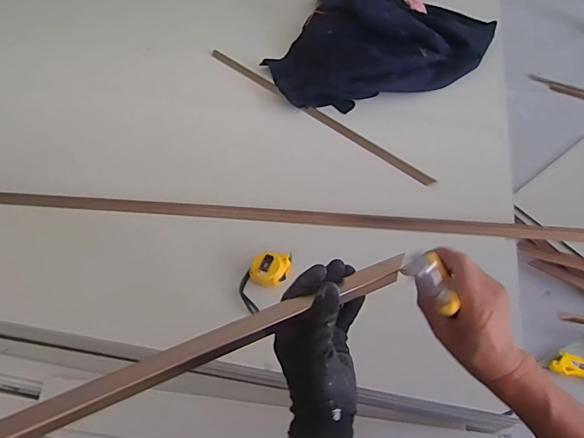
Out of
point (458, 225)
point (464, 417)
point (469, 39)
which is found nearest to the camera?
point (464, 417)

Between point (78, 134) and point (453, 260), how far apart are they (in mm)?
1105

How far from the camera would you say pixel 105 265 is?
2.953 feet

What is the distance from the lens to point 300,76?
1.058 m

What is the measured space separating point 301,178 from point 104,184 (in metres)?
0.471

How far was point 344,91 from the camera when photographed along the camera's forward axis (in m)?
1.010

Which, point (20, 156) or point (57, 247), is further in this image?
point (20, 156)

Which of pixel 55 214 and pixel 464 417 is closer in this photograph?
pixel 464 417

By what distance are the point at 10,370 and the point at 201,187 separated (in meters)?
0.513

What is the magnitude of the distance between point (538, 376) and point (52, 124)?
1.328 m

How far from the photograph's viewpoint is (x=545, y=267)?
2.737ft

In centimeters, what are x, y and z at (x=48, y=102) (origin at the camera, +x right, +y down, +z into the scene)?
(-72.0, -34.5, 132.6)

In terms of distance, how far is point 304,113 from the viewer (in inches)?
38.82

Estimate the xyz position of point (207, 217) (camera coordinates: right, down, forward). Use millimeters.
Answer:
(-175, -3, 920)

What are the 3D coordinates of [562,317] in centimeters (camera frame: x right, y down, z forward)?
(49.6, 18.0, 76.1)

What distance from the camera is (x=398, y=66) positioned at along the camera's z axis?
984mm

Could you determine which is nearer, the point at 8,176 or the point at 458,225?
the point at 458,225

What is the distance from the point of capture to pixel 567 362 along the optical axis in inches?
28.59

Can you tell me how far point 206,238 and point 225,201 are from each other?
0.089 m

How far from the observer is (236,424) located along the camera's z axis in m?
0.785

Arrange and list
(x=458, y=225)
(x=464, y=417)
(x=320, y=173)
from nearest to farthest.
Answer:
(x=464, y=417), (x=458, y=225), (x=320, y=173)

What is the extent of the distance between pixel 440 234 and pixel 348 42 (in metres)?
0.531

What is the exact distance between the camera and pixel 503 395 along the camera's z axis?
39.1 cm
